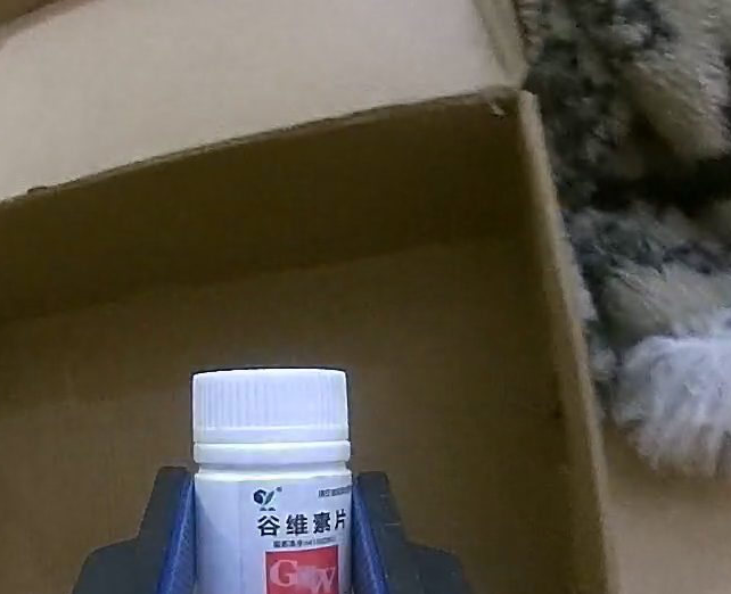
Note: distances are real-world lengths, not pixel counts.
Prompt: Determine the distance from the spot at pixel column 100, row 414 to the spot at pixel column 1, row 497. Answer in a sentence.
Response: The estimated distance from the spot at pixel column 1, row 497 to the spot at pixel column 100, row 414 is 6.9 cm.

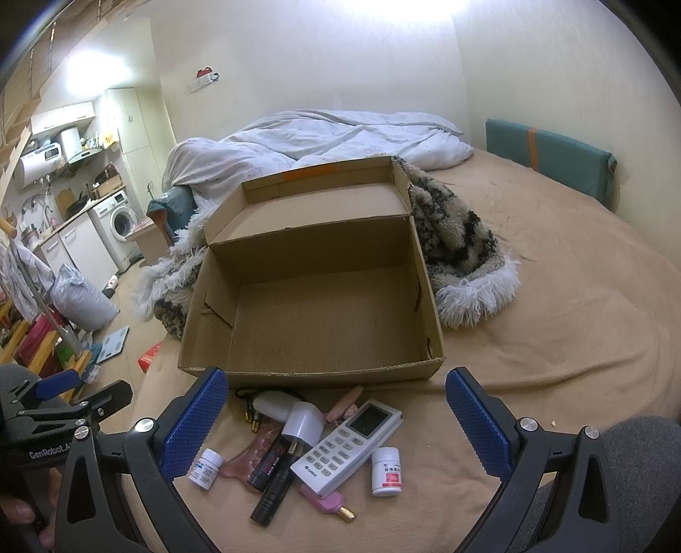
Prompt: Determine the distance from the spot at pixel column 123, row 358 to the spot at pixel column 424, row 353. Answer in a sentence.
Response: The estimated distance from the spot at pixel column 424, row 353 to the spot at pixel column 123, row 358 is 155.3 cm.

